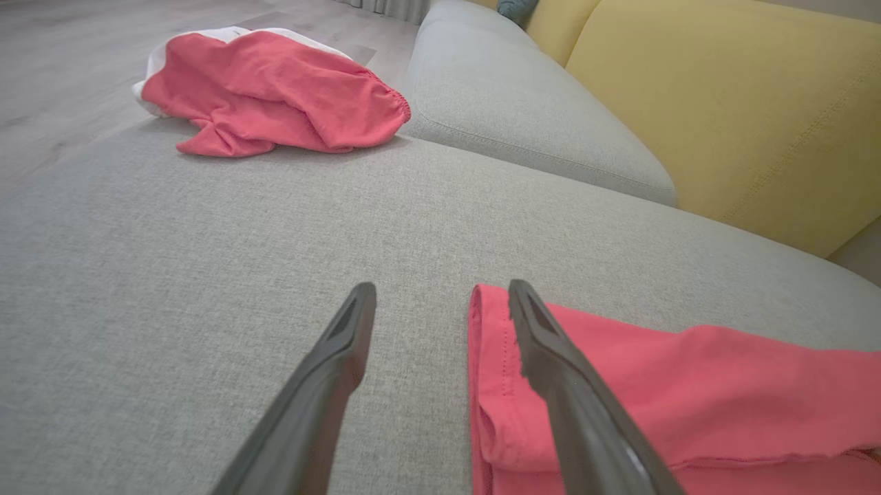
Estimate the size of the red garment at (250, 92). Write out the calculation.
Physical size: about 22.0 cm
Opposite edges: (142, 96), (391, 89)
Size in pixels = sqrt((391 - 142)^2 + (96 - 89)^2) = 249 px
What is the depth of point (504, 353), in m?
0.168
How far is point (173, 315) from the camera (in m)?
0.159
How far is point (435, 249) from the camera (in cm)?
23.3
